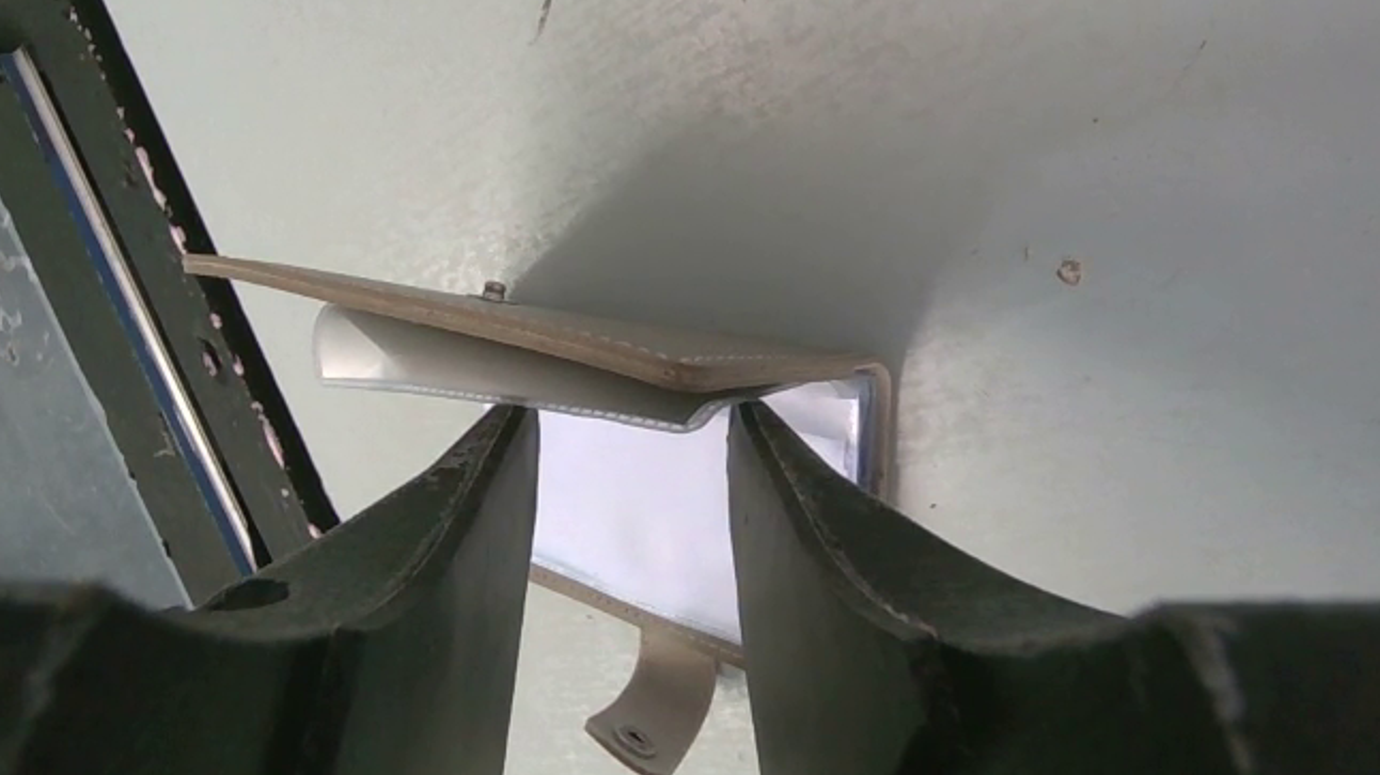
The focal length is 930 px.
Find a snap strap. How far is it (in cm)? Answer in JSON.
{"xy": [650, 718], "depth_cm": 21.1}
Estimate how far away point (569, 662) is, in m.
0.261
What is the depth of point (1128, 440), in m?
0.153
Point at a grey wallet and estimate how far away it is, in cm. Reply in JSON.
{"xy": [582, 346], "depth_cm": 13.6}
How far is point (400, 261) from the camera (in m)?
0.249
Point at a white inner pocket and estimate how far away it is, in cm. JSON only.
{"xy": [635, 511], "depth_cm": 21.9}
